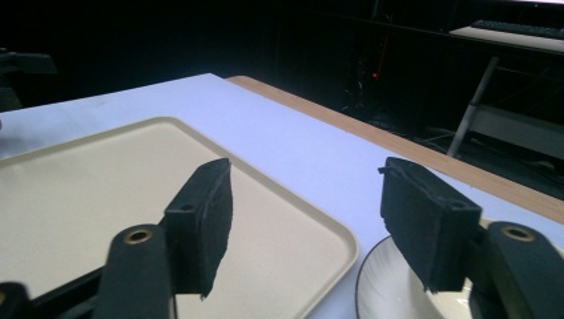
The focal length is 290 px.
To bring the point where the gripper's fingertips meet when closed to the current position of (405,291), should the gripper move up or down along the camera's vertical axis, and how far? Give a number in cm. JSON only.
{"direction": "down", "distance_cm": 10.2}

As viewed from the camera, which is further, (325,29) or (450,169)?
(325,29)

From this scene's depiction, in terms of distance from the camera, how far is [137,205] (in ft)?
1.021

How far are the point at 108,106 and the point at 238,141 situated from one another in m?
0.263

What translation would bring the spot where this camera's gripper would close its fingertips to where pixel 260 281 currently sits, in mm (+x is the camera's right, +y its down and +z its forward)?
(-27, 97, 133)

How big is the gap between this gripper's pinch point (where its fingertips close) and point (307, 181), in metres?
0.262

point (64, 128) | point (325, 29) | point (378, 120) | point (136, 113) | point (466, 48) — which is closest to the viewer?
point (64, 128)

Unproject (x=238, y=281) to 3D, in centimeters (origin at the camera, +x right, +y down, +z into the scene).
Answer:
(-3.6, 10.3, 24.4)

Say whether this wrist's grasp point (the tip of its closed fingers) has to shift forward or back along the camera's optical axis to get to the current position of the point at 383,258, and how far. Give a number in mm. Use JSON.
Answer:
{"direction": "forward", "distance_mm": 133}

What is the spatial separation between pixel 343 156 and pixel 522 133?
57.66 inches

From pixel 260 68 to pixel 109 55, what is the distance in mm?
759

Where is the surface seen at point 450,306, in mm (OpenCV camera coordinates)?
(136, 119, 232)

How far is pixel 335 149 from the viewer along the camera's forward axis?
443mm

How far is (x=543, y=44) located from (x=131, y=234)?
135.1cm

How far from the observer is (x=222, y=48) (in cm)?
115.2

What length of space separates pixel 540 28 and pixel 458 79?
18.57 inches

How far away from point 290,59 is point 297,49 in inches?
2.54

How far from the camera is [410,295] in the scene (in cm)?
23.2

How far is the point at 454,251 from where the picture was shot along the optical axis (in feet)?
0.224

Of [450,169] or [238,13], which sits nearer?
[450,169]

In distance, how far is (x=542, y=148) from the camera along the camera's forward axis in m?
1.366

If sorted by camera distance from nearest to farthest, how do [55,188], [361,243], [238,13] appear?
[361,243]
[55,188]
[238,13]

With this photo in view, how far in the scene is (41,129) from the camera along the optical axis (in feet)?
1.414

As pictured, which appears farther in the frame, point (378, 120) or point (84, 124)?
point (378, 120)

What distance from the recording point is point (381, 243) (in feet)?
0.812

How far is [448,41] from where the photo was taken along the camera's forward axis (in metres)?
1.016

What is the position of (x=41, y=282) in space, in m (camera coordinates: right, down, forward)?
(-0.192, 0.099, 0.230)
